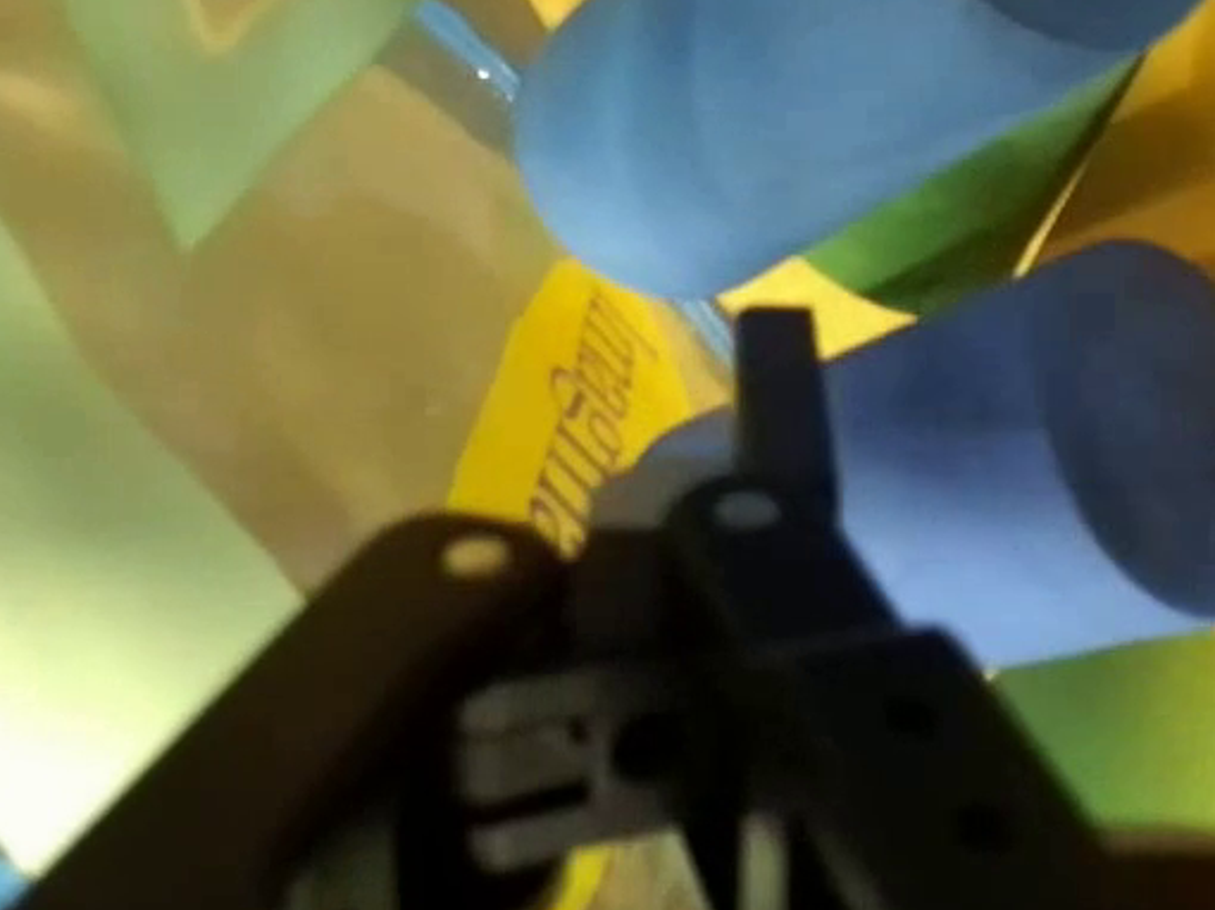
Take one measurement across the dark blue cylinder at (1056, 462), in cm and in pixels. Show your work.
Actual span: about 3.5 cm
Opposite edges: (1020, 280), (1094, 649)
Span in pixels = sqrt((1094 - 1020)^2 + (649 - 280)^2) = 376 px
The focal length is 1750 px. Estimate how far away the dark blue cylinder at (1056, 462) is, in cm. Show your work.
Distance from the camera = focal length * actual span / span in pixels = 1750 * 3.5 / 376 = 16.3 cm
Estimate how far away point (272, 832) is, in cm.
9.0
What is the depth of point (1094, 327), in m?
0.165
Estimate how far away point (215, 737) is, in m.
0.098
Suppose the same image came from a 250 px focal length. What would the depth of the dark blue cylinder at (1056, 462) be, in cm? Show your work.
Distance from the camera = focal length * actual span / span in pixels = 250 * 3.5 / 376 = 2.3 cm
